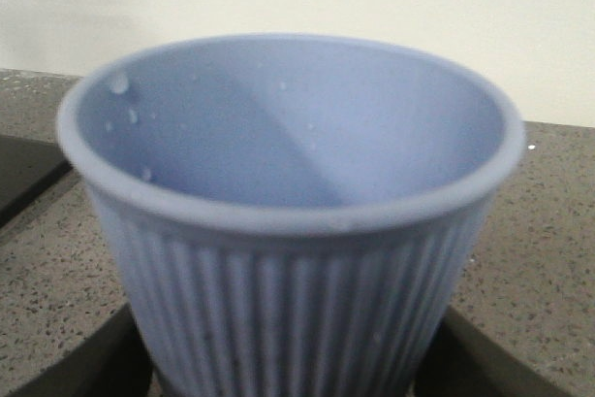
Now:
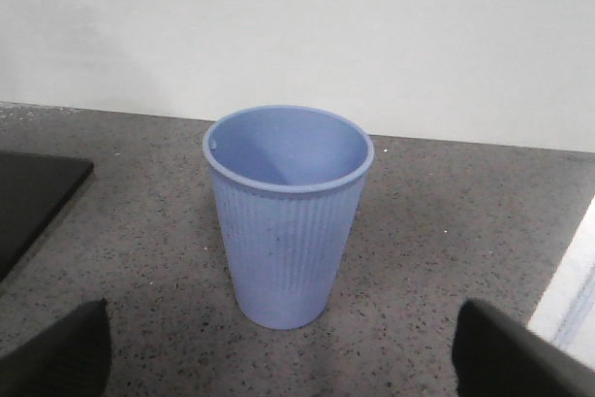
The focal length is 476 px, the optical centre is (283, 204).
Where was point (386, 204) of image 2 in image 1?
[527, 248]
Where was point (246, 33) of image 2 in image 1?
out of view
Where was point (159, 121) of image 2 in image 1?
hidden
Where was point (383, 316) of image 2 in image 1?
out of view
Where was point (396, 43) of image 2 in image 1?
out of view
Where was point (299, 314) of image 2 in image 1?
out of view
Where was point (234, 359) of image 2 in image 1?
out of view
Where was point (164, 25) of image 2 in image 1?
out of view
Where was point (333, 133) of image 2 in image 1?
[410, 98]
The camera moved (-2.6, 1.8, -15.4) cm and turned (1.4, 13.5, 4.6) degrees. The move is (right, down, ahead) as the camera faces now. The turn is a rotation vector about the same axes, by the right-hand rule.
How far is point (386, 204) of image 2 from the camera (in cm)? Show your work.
Match in image 1: (527, 248)
Lens distortion: small
Without the rotation = (527, 248) rotated by (-1.4, -13.5, -4.6) degrees = (402, 242)
Shift in y = 242 - 204 = 38 px
Pixels from centre = 242 - 204 = 38 px
Depth = (focal length × move down - pixels from centre × move ahead) / shift = (476 × 1.8 - 38 × (-15.4)) / 38 = (856.8 - (-585.2)) / 38 = 1442 / 38 = 37.9 cm
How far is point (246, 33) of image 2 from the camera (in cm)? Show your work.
Match in image 1: out of view, so can't triangulate
Depth ≈ 42.0 cm
